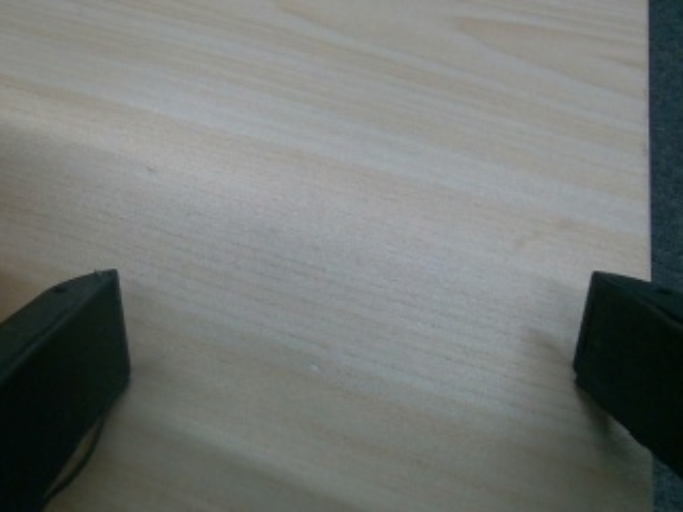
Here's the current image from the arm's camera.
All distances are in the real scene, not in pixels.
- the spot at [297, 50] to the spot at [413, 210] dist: 6.5 cm
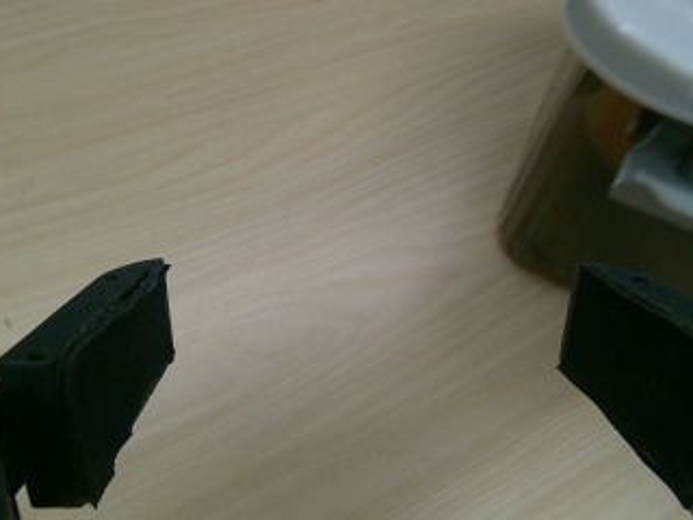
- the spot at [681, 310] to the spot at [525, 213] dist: 17.3 cm
